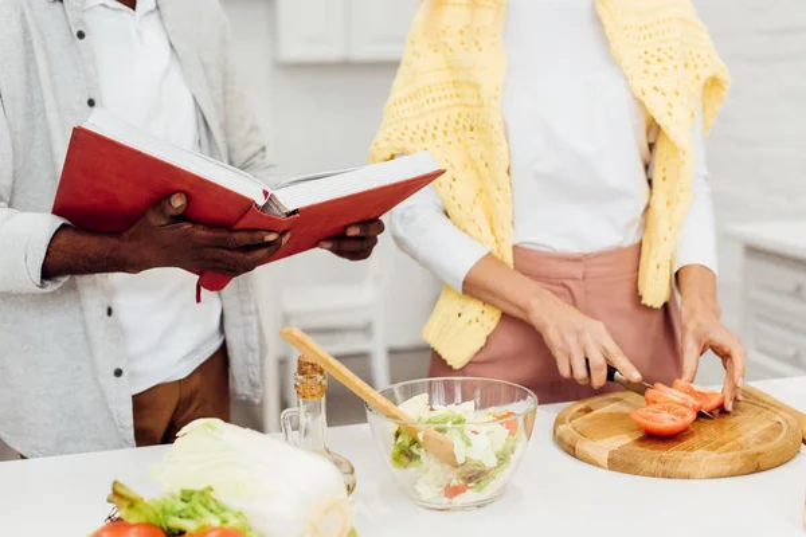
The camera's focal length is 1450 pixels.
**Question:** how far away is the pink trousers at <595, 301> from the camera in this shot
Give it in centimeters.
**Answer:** 232.7

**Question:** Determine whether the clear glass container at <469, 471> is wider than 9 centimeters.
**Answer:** yes

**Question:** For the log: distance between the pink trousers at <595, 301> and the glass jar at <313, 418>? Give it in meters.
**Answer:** 0.699

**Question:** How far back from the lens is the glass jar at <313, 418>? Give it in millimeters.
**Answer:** 1783

